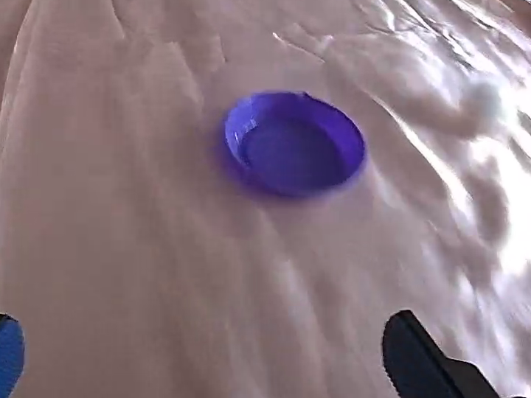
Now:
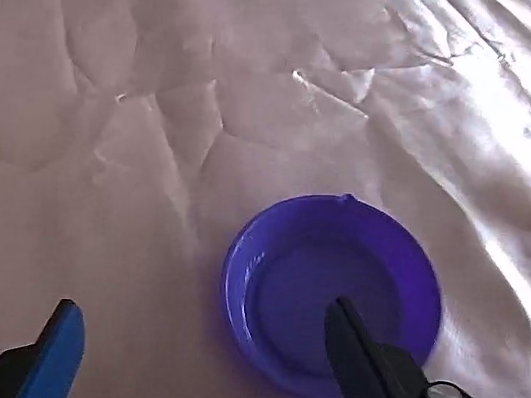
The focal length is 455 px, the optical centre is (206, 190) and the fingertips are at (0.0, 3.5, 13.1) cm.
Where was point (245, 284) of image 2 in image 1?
[238, 139]
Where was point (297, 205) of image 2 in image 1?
[271, 96]
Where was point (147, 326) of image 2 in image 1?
[175, 156]
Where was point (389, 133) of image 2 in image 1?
[340, 70]
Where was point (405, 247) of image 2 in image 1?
[342, 122]
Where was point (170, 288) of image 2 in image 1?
[190, 138]
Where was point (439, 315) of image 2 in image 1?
[363, 159]
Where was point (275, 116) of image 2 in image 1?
[260, 56]
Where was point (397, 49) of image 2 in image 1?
[351, 23]
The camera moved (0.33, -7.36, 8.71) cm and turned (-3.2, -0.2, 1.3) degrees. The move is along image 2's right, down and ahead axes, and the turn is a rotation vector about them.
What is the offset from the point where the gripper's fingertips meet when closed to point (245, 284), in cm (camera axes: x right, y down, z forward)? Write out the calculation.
Same point in image 1: (238, 139)
Lens distortion: small
With the camera's turn undone = (238, 139) rotated by (3.2, 0.2, -1.3) degrees = (238, 112)
Shift in y = 112 − 284 = -172 px
Pixels from centre = 112 − 190 = -78 px
Depth = (focal length × move down − pixels from centre × move ahead) / shift = (455 × (-7.36) − (-78) × 8.71) / (-172) = (-3348.8 − (-679.38)) / (-172) = -2669.42 / (-172) = 15.5 cm
Right of the camera = (x − centre x) × depth / focal length = (245 − 206) × 15.5 / 455 = 1.3 cm
Down from the camera = (y − centre y) × depth / focal length = (284 − 190) × 15.5 / 455 = 3.2 cm
From the fingertips = (right, down, depth) − fingertips = (1.3, 3.2, 15.5) − (0.0, 3.5, 13.1) = (1.3, -0.3, 2.4) cm
Between the fingers? no
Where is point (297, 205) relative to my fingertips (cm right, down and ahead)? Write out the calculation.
Same point in image 1: (271, 96)
Lens distortion: small
With the camera's turn undone = (271, 96) rotated by (3.2, 0.2, -1.3) degrees = (271, 68)
Shift in y = 68 − 205 = -137 px
Pixels from centre = 68 − 190 = -122 px
Depth = (focal length × move down − pixels from centre × move ahead) / shift = (455 × (-7.36) − (-122) × 8.71) / (-137) = (-3348.8 − (-1062.62)) / (-137) = -2286.18 / (-137) = 16.7 cm
Right of the camera = (x − centre x) × depth / focal length = (297 − 206) × 16.7 / 455 = 3.3 cm
Down from the camera = (y − centre y) × depth / focal length = (205 − 190) × 16.7 / 455 = 0.6 cm
From the fingertips = (right, down, depth) − fingertips = (3.3, 0.6, 16.7) − (0.0, 3.5, 13.1) = (3.3, -2.9, 3.6) cm
Between the fingers? no
